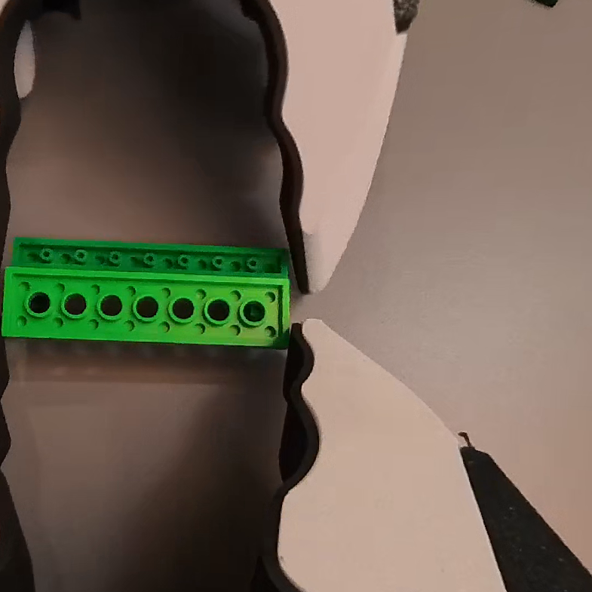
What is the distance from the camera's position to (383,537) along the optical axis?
7.8cm

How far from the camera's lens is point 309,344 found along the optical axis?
117 millimetres

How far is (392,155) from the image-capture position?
0.18 m

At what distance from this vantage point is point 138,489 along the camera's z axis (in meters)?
0.13

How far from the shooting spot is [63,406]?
13.4cm

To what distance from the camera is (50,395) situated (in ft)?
0.44
